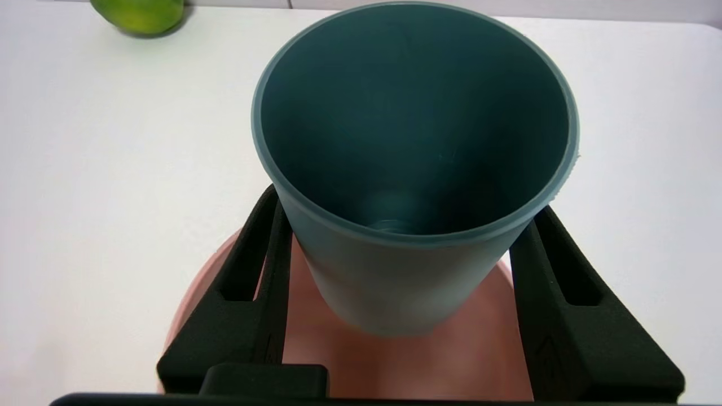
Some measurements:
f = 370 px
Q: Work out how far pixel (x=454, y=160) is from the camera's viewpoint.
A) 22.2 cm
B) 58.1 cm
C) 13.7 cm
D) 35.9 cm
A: C
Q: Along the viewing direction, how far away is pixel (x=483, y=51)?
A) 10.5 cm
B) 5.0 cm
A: A
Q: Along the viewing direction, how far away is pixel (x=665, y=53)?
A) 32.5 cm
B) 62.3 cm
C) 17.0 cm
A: A
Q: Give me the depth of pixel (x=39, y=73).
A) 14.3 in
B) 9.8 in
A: A
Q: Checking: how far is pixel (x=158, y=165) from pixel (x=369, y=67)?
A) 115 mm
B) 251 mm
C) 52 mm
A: B
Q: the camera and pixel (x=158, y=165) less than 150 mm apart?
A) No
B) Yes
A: A
